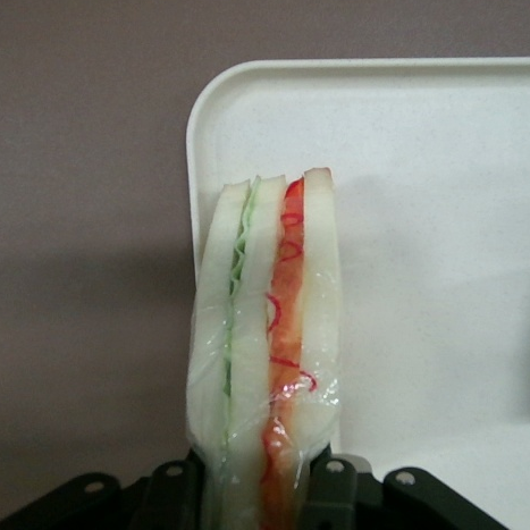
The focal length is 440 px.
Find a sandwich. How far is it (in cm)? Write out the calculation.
Pixel: (265, 350)
Endpoints: (191, 348), (339, 349)
Size in pixels = sqrt((339 - 191)^2 + (349 - 348)^2) = 148 px
Physical size ≈ 4.2 cm
Depth = focal length * physical size / size in pixels = 440 * 4.2 / 148 = 12.5 cm
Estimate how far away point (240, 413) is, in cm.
11.6
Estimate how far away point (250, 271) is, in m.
0.133
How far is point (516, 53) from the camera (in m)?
0.200
